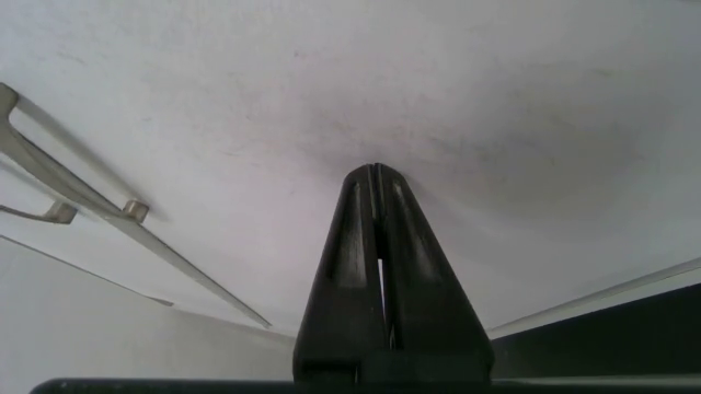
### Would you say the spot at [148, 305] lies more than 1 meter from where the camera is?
No

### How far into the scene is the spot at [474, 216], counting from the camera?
16 centimeters

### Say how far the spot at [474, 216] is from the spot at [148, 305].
81 centimeters

